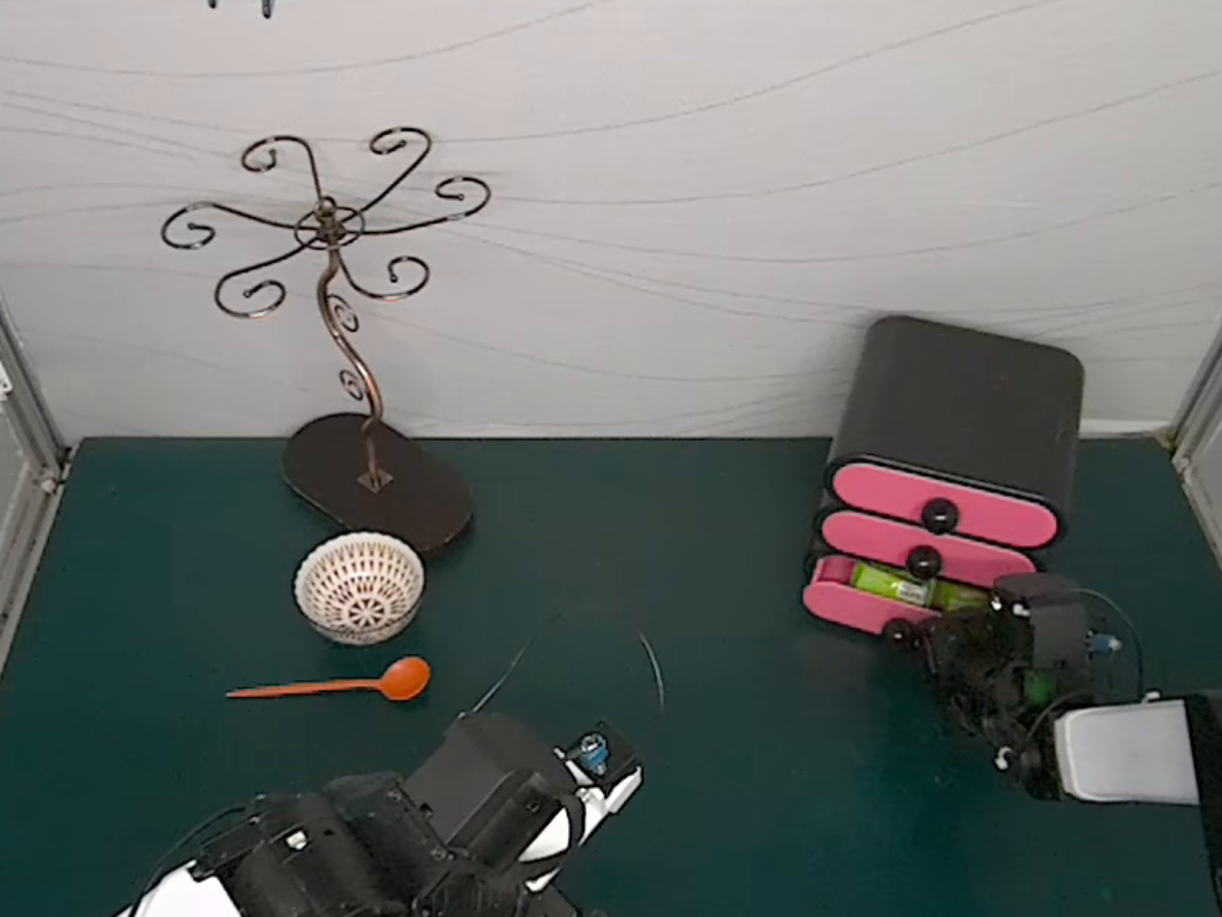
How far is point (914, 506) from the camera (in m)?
0.996
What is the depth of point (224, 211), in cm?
96.3
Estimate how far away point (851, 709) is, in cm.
107.1
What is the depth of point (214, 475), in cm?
121.3
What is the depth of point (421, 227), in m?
0.935
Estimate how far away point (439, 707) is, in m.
1.065
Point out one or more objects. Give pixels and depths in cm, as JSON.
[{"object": "white patterned small bowl", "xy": [358, 590], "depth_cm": 110.4}, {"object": "brown metal hook stand", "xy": [350, 474], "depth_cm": 119.4}, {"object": "orange spoon", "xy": [408, 679], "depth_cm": 104.5}]
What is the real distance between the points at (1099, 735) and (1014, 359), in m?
0.472
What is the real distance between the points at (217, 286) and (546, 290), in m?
0.359
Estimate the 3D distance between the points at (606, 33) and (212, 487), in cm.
57.8
